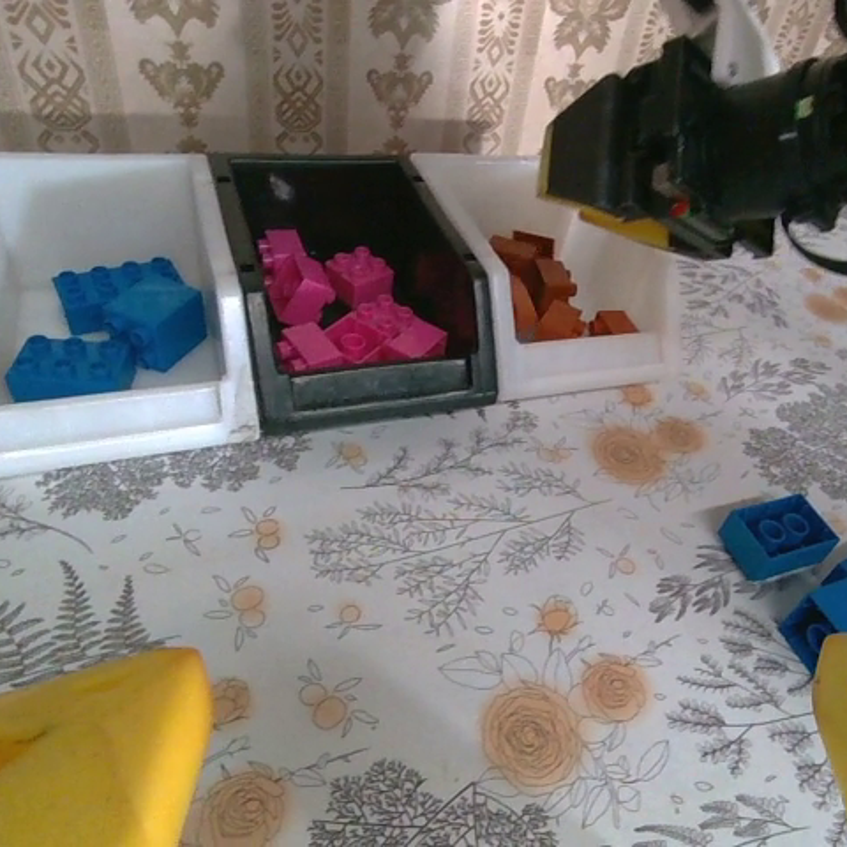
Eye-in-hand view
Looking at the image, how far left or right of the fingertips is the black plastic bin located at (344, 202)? 10.1cm to the left
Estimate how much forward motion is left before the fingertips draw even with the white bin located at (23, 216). 30.9cm
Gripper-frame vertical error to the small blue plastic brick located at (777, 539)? 13.0cm down
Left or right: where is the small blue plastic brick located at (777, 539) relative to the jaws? right
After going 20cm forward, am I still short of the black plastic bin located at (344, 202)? yes
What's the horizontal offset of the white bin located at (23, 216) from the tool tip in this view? 25.9cm to the left
